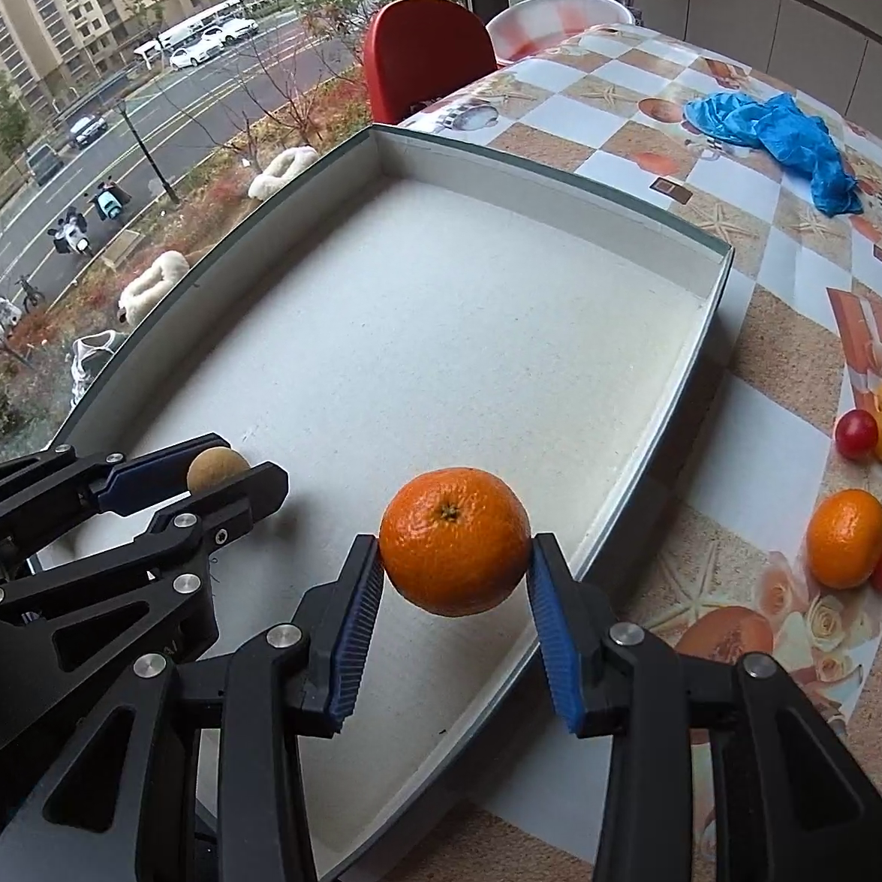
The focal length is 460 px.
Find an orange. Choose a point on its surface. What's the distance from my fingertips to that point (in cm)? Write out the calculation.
Where the fingertips would meet: pixel (456, 559), depth ≈ 12.9 cm
Orange: pixel (456, 538), depth ≈ 10.3 cm
Ahead = object depth - fingertip depth = 10.3 - 12.9 = -2.6 cm
Right of the fingertips ≈ 0.0 cm
Down from the fingertips ≈ -1.2 cm
Straight-line distance = sqrt(ahead^2 + right^2 + down^2) = sqrt((-2.6)^2 + 0.0^2 + (-1.2)^2) = 2.9 cm
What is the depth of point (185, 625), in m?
0.084
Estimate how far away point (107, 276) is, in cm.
159.0
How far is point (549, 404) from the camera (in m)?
0.176
